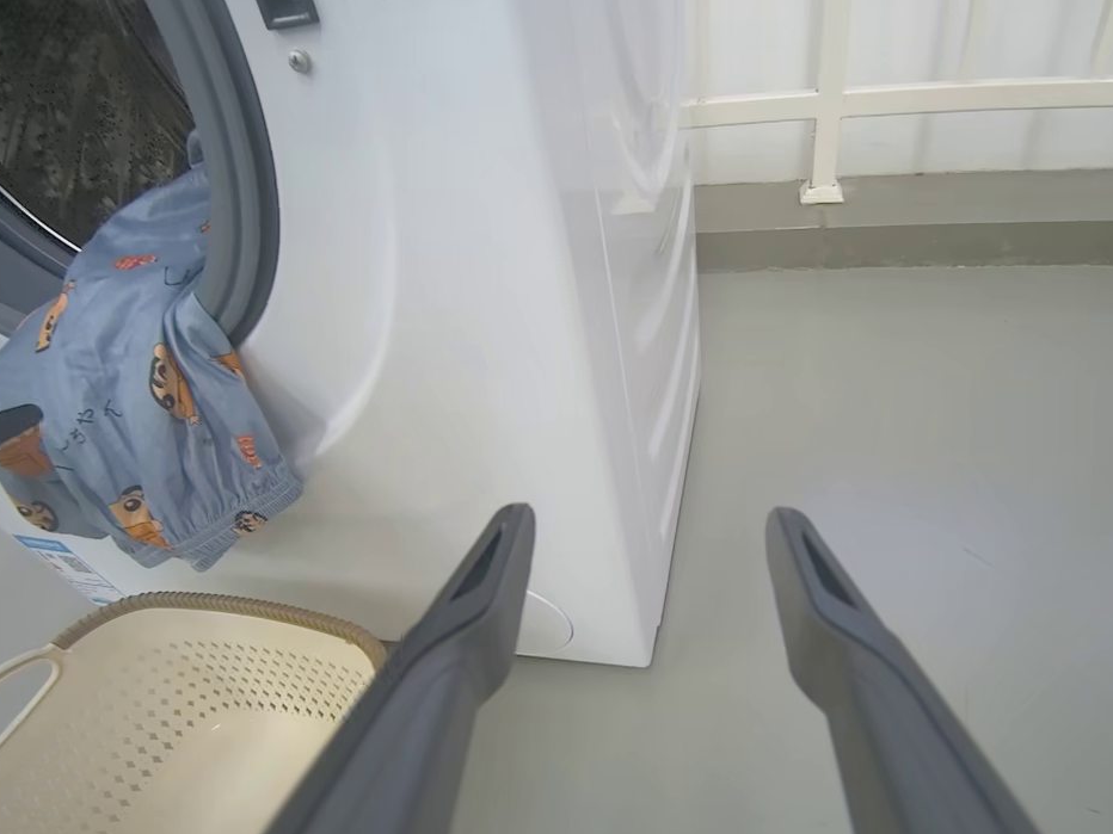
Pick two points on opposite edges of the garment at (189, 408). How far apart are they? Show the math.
True size ~ 17.6 cm
Opposite edges: (65, 282), (286, 506)
Apparent size = sqrt((286 - 65)**2 + (506 - 282)**2) = 315 px
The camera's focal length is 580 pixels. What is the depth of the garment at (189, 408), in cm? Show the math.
Depth = focal length * true size / apparent size = 580 * 17.6 / 315 = 32.4 cm
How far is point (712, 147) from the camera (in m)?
0.967
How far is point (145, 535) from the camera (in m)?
0.313
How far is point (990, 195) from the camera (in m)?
0.903
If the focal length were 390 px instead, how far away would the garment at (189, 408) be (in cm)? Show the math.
Depth = focal length * true size / apparent size = 390 * 17.6 / 315 = 21.8 cm
